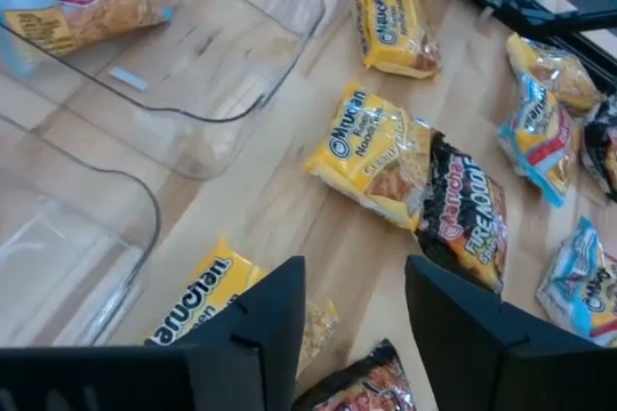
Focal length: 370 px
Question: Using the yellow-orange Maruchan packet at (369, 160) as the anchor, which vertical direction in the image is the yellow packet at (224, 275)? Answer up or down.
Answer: Down.

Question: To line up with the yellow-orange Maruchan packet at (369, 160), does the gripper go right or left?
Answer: Right.

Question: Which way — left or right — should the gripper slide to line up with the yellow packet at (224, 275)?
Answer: Left.

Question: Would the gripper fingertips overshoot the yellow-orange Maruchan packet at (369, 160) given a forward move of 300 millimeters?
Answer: Yes.

